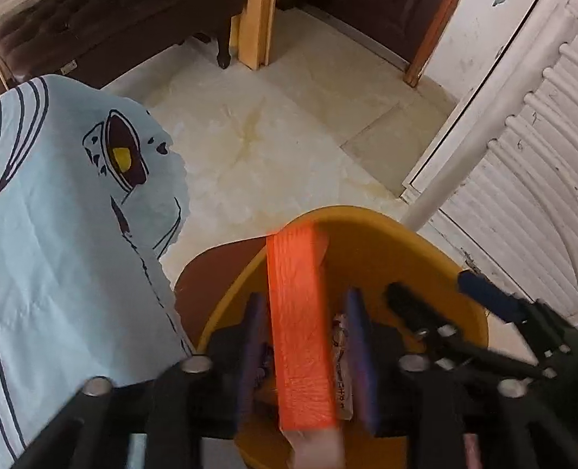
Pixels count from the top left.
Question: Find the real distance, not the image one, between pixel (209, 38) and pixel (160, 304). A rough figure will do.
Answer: 1.43 meters

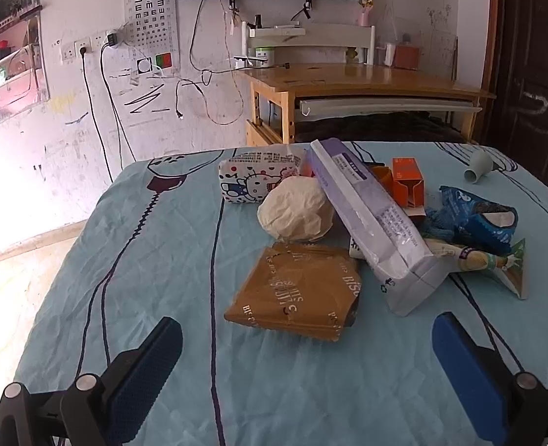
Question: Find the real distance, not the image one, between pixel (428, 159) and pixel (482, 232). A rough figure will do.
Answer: 0.21 meters

